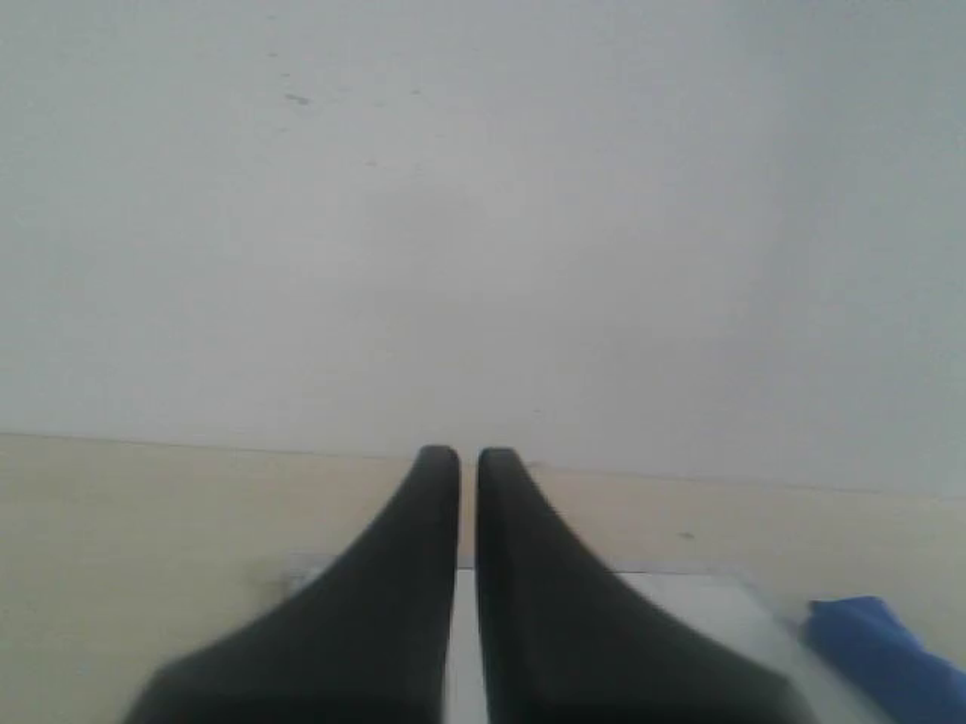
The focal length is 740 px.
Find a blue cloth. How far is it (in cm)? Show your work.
Location: (883, 664)
Endpoints: (863, 692), (912, 635)
Size in pixels = sqrt((912 - 863)**2 + (692 - 635)**2) = 75 px
Actual size ~ 5.5 cm
Depth = focal length * actual size / size in pixels = 740 * 5.5 / 75 = 54.3 cm
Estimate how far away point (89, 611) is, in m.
0.468
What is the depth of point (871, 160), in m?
0.731
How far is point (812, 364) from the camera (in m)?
0.804
